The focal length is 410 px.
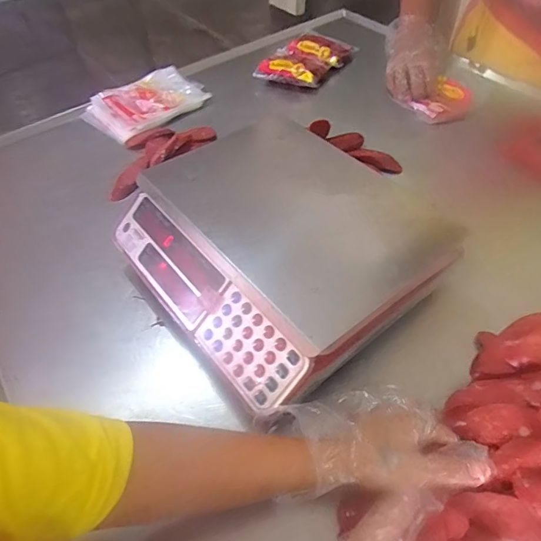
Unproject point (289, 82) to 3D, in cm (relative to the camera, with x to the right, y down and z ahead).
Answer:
(4.3, -42.8, 93.7)

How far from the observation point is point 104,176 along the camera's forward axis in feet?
2.502

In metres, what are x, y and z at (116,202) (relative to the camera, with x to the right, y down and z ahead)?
(-0.268, -0.118, 0.714)

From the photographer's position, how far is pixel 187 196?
21.35 inches

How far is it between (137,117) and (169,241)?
44.8 centimetres

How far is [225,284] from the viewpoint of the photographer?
474 mm

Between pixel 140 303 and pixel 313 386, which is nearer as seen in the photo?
pixel 313 386

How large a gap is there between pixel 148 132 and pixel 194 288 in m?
0.472

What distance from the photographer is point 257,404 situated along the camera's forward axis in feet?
1.403

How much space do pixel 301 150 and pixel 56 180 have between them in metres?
0.469

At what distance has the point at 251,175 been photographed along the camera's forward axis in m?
0.568

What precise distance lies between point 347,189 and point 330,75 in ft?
1.834

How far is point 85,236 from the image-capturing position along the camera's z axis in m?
0.667

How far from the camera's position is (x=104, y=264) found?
632 millimetres

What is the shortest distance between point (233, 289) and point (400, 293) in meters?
0.191

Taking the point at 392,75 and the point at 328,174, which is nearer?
the point at 328,174

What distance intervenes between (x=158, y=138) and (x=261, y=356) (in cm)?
56.0

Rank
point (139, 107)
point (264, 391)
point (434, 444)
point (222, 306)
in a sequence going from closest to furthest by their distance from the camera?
point (434, 444), point (264, 391), point (222, 306), point (139, 107)

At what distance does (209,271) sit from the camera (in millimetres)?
488

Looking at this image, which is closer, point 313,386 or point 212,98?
point 313,386

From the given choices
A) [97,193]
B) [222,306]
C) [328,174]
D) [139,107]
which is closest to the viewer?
[222,306]

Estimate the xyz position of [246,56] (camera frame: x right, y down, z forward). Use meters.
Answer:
(-0.062, -0.560, 1.080)

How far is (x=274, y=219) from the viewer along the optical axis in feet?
1.733
